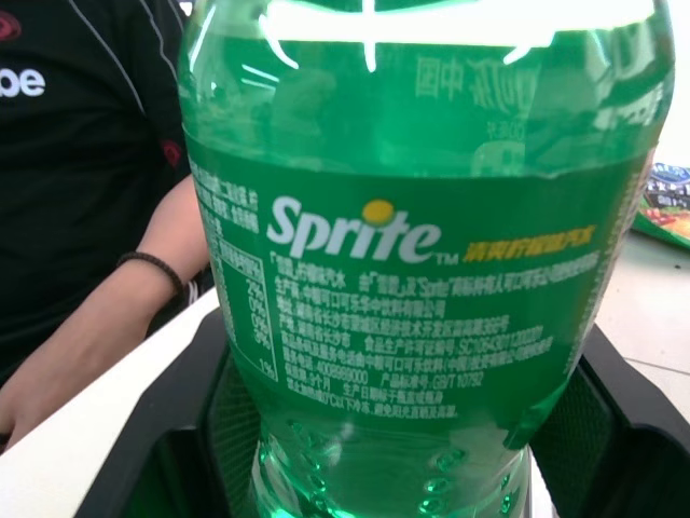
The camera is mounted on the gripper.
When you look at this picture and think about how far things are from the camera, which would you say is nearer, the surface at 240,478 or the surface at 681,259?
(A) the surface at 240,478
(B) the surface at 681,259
A
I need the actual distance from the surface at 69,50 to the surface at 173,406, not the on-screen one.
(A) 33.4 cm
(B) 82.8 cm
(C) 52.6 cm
C
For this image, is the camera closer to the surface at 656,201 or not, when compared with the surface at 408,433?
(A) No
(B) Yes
A
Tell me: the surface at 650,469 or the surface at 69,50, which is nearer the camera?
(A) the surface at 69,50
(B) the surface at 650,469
B
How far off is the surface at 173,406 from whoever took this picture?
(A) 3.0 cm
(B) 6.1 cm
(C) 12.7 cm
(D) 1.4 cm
B
